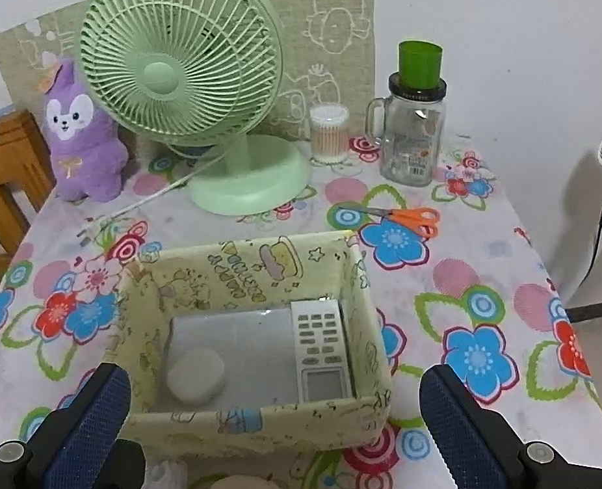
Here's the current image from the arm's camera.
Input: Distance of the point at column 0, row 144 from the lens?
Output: 530 millimeters.
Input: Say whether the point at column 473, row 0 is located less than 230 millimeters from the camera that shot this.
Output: No.
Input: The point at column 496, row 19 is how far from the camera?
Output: 487 millimeters.
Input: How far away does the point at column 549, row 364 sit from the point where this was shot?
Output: 328 millimeters.
